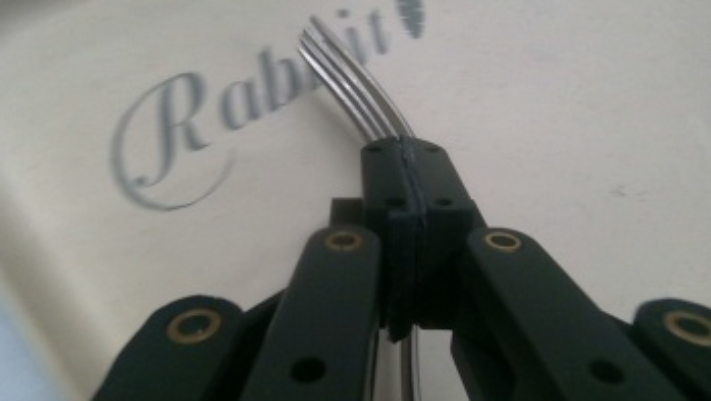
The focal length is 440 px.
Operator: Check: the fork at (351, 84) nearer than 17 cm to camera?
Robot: yes
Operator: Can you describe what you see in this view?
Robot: A black gripper with its jaws closed is holding a metal fork, with the tines pointing away from the camera. Behind it is an off-white surface printed with decorative grey lettering that appears to read 'Rabbit', partly covered by the fork. A small patch of pale blue shows at the lower left edge.
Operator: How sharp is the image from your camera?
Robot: Slightly soft and blurry
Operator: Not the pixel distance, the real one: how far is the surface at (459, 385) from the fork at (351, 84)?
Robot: Around 9.0 cm.
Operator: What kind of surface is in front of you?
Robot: A pale, off-white surface with printed lettering
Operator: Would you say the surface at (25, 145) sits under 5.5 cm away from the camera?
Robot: no
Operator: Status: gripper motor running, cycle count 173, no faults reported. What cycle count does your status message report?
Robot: The reported cycle count is 173.
